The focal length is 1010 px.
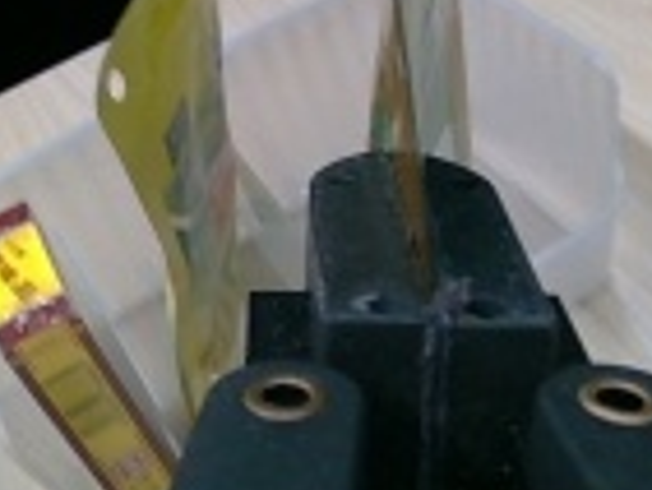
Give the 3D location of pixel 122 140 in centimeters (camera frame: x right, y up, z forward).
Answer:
(-4.7, 2.4, 22.7)

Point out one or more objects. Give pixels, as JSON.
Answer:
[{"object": "clear tub", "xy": [538, 127]}]

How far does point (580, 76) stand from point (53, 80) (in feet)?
1.109

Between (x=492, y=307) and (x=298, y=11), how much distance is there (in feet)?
1.147

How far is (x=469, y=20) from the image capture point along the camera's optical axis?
16.38 inches

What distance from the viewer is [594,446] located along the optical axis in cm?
6.8

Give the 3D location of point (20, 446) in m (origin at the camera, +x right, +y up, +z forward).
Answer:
(-0.093, -0.060, 0.308)

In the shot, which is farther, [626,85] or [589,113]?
[626,85]

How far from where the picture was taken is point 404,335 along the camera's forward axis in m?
0.079

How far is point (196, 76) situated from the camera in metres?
0.270

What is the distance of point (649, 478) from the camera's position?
6.5 centimetres

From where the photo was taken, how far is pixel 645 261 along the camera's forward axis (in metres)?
0.405

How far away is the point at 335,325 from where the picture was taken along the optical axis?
79 millimetres

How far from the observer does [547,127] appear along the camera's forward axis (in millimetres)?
402

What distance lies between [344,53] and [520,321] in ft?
1.212

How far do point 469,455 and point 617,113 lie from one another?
0.297 m
